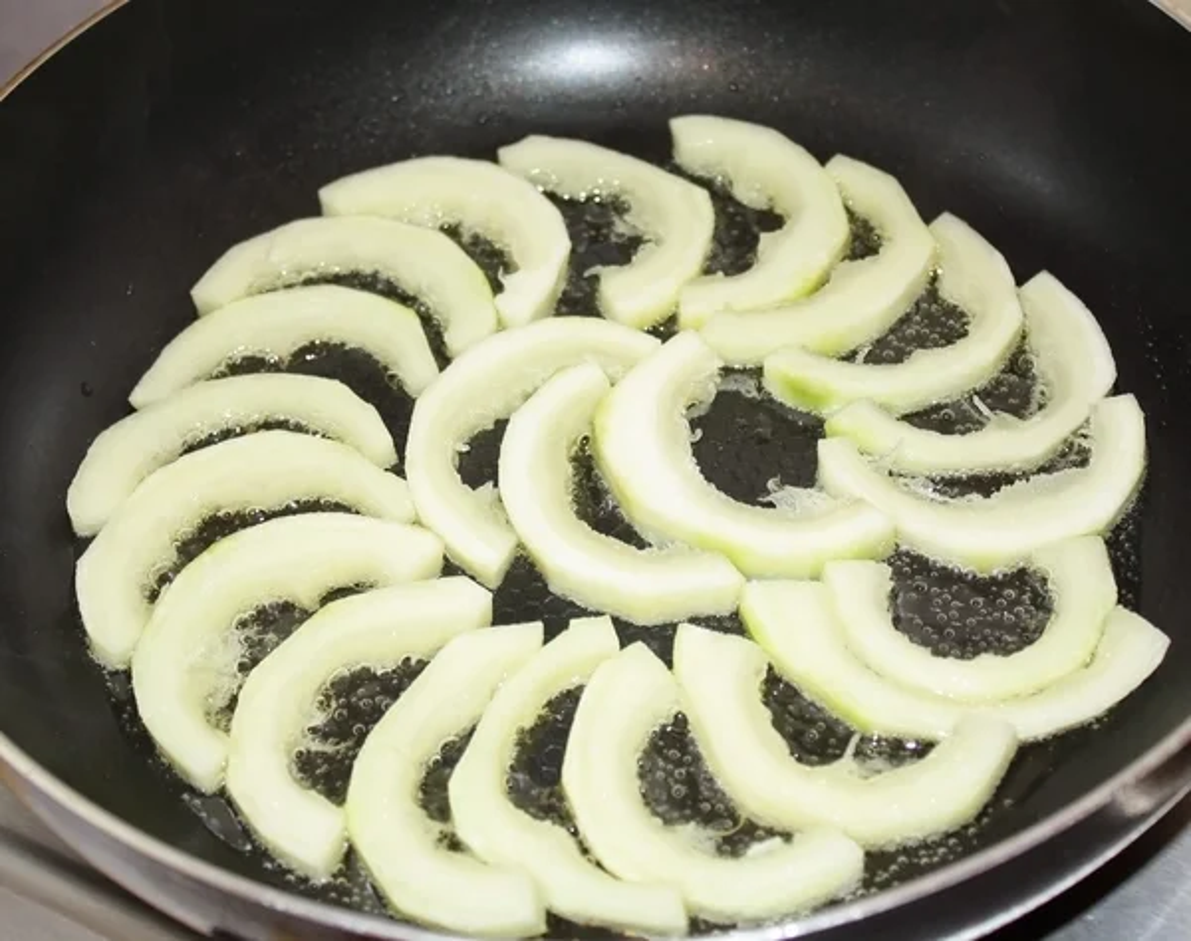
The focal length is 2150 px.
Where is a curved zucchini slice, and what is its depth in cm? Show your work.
Pixel: (927, 713)
Edge pixels: (757, 642), (1138, 685)
Span in the image = √((1138 - 757)² + (685 - 642)²) = 383 px
Physical span ≈ 7.5 cm
Distance from the camera = focal length × physical span / span in the image = 2150 × 7.5 / 383 = 42.1 cm
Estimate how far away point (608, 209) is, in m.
0.511
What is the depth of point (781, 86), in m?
0.532
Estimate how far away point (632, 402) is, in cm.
46.0
